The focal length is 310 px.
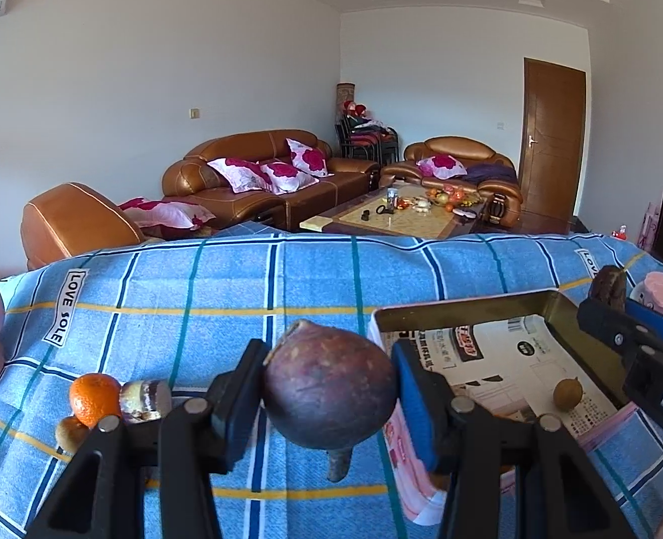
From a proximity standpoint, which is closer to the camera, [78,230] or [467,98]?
[78,230]

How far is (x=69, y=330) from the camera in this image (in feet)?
0.739

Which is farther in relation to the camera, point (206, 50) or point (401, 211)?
point (206, 50)

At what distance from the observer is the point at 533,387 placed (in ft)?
0.649

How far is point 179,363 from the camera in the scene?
0.738 ft

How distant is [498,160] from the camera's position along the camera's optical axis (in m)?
3.092

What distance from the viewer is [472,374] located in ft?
0.721

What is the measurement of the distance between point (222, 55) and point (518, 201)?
3226 mm

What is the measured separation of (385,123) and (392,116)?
0.151 m

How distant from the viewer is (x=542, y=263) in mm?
297

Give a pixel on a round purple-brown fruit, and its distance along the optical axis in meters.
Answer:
[331,389], 0.087 meters

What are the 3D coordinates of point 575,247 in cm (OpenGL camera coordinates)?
(32.3, 2.9, -31.2)

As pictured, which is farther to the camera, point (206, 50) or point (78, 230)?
point (206, 50)

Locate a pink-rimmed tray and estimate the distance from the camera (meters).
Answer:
(554, 310), 0.252 meters

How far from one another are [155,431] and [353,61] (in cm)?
480.2

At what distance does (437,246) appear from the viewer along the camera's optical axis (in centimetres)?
31.3

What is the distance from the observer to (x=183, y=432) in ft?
0.197

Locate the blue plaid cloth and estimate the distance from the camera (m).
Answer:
(188,287), 0.270 m

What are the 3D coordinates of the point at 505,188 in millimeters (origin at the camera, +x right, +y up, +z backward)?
(1753, 811, -2675)

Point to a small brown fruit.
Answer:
(72, 433)

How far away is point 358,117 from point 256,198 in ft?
7.904
